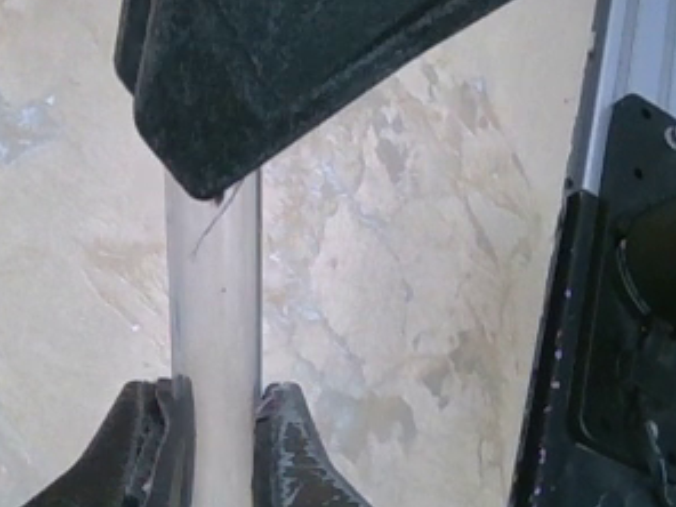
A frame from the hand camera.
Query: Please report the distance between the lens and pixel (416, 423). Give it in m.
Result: 0.413
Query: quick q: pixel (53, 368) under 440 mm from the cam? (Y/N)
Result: Y
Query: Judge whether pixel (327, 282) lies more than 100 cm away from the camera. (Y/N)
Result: N
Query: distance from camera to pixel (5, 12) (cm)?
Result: 37.9
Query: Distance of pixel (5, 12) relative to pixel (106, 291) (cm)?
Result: 11.9
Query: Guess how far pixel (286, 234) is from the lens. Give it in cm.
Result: 41.1
